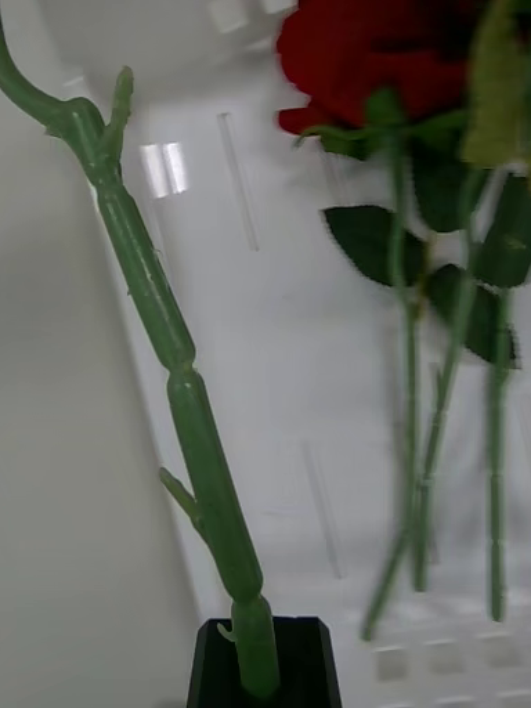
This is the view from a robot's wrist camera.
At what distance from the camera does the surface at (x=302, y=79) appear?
around 23.4 cm

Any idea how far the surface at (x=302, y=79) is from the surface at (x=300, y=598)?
around 25.1 cm

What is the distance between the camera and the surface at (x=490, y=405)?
around 26.2 cm

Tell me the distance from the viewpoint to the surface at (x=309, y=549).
around 28.2 cm

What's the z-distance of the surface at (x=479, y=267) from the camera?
around 25.1 cm

